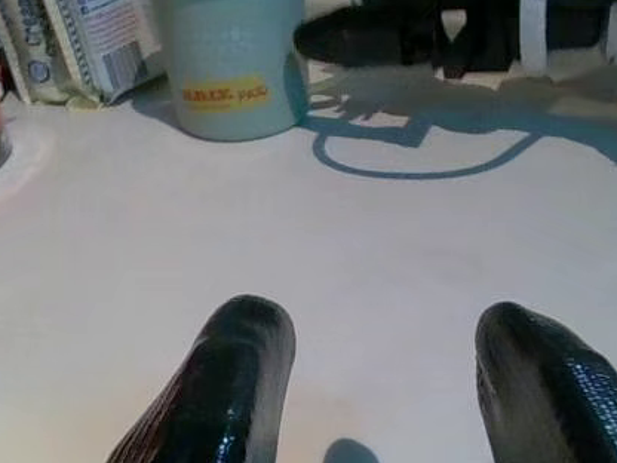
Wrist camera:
**Tell me the distance from the camera to the spot at (144, 226). Report lengths in inches. Round it.**
approximately 11 inches

**distance camera the mug at (224, 48)
Report lengths in inches. Round it.**
approximately 12 inches

**How much farther from the camera is the spot at (140, 79) than the spot at (573, 342)? Report lengths in inches. Round it.**
approximately 12 inches

**How much distance separates the camera from the spot at (469, 181)? Report lengths in inches. Round it.**
approximately 11 inches

**Range to the spot at (248, 122)? Report lengths in inches. Round it.**
approximately 13 inches

**Quick one: depth of the spot at (272, 382)? Report lengths in inches. Round it.**
approximately 3 inches

**Between the mug at (224, 48) and the spot at (140, 79), how far is it? Report lengths in inches. Round it.**
approximately 4 inches

